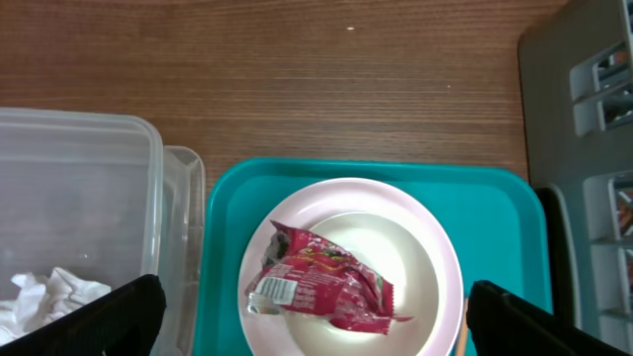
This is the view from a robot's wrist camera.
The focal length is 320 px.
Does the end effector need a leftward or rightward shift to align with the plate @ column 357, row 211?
Right
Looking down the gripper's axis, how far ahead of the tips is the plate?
15.9 centimeters
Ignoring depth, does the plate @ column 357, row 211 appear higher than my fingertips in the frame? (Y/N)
Y
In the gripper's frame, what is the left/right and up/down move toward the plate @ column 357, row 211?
3.4 centimeters right, 7.0 centimeters down
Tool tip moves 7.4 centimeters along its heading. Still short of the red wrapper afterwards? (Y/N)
Y
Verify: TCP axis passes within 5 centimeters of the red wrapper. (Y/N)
N
